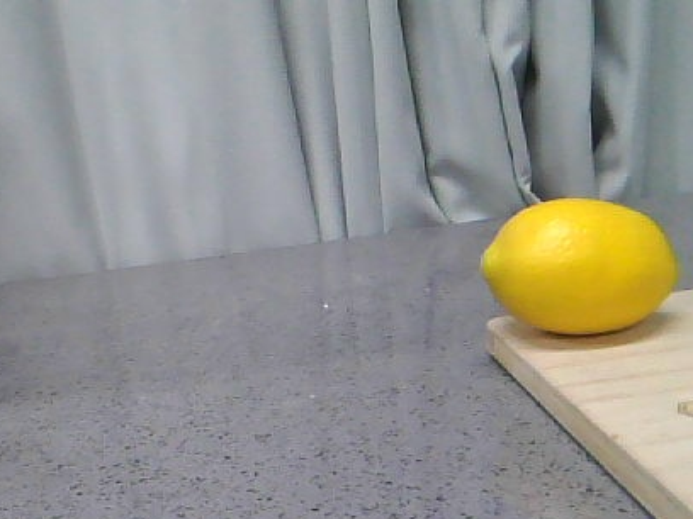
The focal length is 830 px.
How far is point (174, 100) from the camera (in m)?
0.726
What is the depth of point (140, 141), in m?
0.745
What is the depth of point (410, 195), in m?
0.749
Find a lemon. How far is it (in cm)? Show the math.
Pixel: (574, 263)
Endpoints: (579, 199), (579, 333)
Span in the image = 333 - 199 = 134 px
True span ~ 6.1 cm
Depth = focal length * true span / span in the image = 830 * 6.1 / 134 = 37.8 cm
